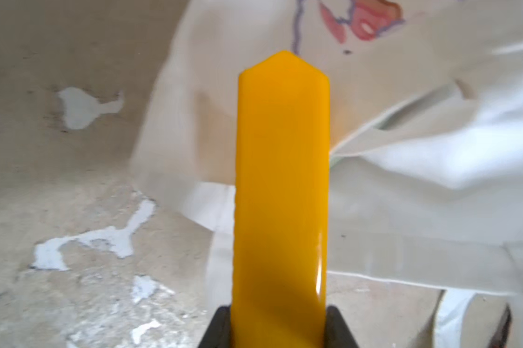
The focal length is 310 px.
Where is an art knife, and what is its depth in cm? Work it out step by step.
Pixel: (280, 190)
Edge pixels: (234, 241), (326, 243)
Size in the image = sqrt((326 - 234)^2 + (243 - 241)^2) = 92 px
Real size: about 2.4 cm
Distance from the camera = focal length * real size / size in the image = 310 * 2.4 / 92 = 8.1 cm
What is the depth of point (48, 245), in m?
0.161
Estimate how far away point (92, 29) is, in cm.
16.4
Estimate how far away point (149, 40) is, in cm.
17.3
